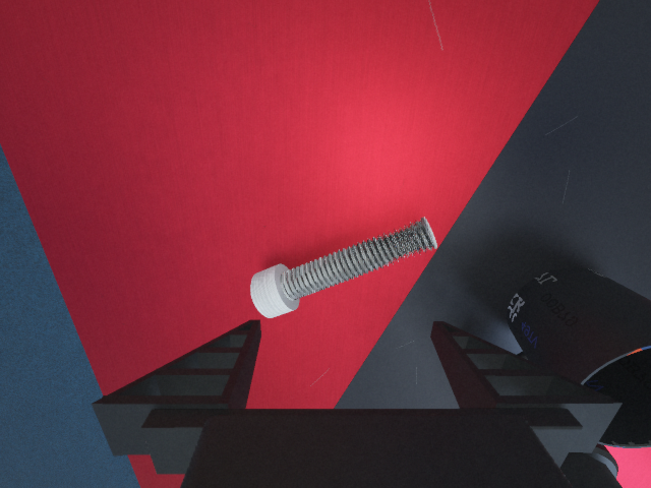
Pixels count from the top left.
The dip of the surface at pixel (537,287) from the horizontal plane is 85°.
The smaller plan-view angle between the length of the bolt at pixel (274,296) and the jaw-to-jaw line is 27°.
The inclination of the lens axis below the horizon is 65°.
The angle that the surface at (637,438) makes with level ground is 89°.
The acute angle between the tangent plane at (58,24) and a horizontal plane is 0°.
